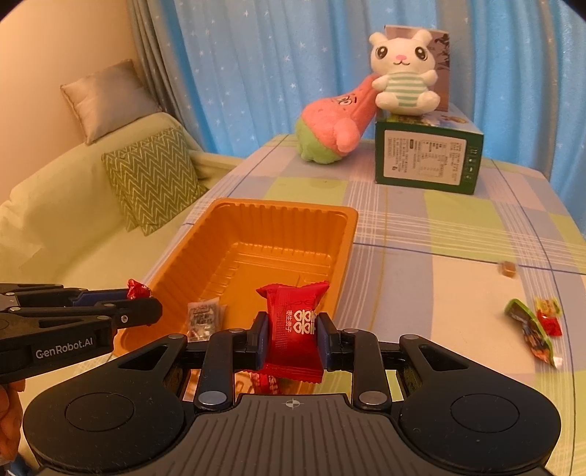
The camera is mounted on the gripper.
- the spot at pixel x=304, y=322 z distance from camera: 13.7cm
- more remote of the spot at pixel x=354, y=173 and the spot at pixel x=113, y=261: the spot at pixel x=113, y=261
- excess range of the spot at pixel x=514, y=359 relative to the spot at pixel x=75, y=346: 12.8cm
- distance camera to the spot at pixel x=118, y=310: 14.0cm
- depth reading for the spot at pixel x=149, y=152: 101.7cm
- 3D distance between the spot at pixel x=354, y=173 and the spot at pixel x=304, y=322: 46.9cm
